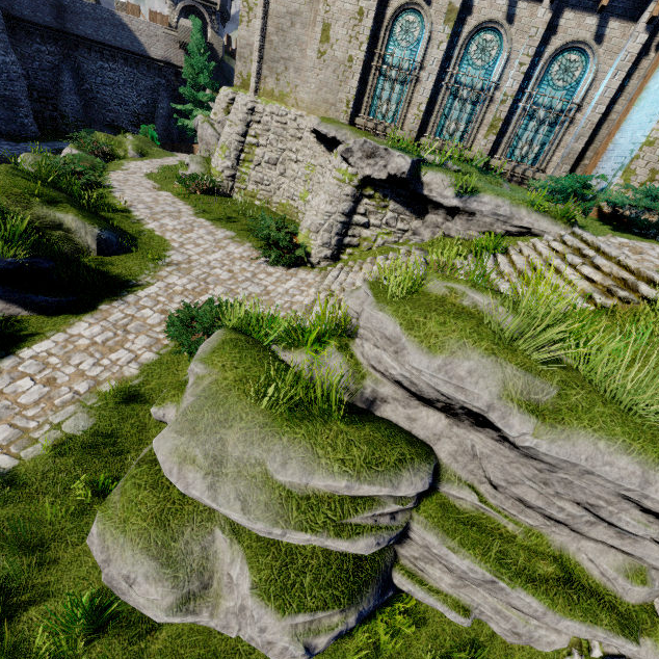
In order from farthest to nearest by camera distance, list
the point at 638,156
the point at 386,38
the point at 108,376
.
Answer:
the point at 386,38 → the point at 638,156 → the point at 108,376

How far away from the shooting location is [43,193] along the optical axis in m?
9.28

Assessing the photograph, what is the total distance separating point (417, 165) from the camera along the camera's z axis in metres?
11.1

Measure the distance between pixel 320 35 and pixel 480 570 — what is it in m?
18.2

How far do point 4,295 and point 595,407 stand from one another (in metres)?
10.3

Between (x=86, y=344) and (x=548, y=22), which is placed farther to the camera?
(x=548, y=22)

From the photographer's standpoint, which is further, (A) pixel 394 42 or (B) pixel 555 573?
(A) pixel 394 42

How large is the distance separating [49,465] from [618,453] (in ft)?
23.9

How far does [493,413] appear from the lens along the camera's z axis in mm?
3552

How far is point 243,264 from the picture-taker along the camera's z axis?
11.0 m

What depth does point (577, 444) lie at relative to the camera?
327 cm

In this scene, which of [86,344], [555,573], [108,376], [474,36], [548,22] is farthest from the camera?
[474,36]

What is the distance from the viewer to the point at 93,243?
9320 mm

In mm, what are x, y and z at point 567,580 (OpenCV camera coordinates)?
(2707, 2860, 3782)

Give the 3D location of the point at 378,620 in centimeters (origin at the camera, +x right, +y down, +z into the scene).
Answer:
(68, 398, 454)

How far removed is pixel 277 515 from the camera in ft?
10.8

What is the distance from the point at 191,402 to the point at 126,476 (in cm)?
115

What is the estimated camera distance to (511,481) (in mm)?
3901

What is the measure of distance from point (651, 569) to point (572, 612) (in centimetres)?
116

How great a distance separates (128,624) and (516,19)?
738 inches

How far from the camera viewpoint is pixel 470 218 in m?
10.6

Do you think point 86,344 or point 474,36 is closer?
point 86,344

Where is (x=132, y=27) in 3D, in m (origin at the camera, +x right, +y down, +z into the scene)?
(-17.79, -27.28, 30.13)
